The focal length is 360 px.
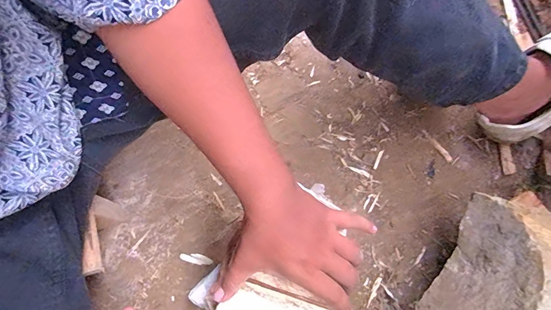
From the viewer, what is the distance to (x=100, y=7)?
0.763 feet

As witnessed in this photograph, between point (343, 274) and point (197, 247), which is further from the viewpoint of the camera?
point (197, 247)

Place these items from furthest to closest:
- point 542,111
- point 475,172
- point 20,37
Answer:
1. point 475,172
2. point 542,111
3. point 20,37

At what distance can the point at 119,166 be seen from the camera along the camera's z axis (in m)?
0.588

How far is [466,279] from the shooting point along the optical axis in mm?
437

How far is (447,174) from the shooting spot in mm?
589

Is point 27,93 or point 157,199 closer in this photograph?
point 27,93

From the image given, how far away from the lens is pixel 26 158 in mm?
286

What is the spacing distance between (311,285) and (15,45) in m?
0.337

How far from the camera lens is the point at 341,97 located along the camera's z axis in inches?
24.40

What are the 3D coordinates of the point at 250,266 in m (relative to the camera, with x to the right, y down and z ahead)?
(-0.026, 0.117, 0.371)

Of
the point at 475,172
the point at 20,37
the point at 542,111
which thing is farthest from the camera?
the point at 475,172

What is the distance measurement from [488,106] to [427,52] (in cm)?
20.1

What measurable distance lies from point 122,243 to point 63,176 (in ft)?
0.957

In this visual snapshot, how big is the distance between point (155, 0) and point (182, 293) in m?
0.434

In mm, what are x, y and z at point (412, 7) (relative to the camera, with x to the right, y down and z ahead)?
(133, -144, 346)

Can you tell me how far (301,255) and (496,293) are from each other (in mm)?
231

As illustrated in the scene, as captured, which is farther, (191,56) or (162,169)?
(162,169)

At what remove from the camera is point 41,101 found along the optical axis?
0.283m

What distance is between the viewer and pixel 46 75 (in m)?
0.280

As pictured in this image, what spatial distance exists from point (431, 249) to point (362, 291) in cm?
12.9

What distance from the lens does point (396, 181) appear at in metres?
0.585

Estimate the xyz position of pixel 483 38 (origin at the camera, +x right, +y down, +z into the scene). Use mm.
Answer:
(236, -133, 404)
